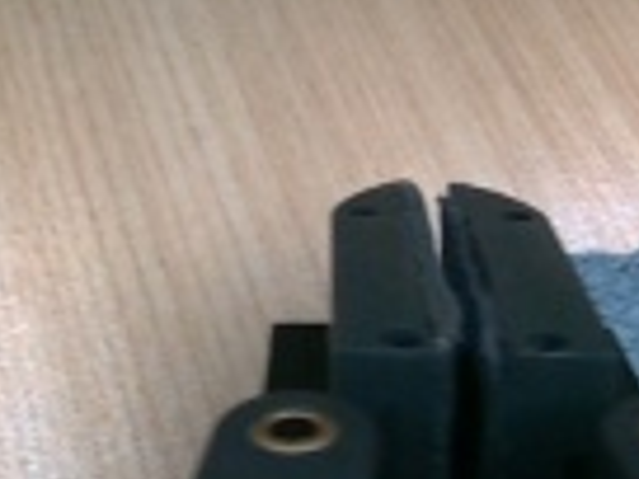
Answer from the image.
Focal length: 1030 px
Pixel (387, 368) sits 7.6 cm from the camera.
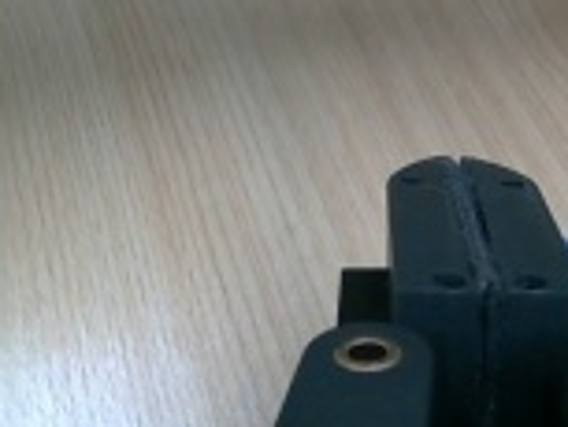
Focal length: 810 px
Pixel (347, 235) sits 14.6 cm from the camera.
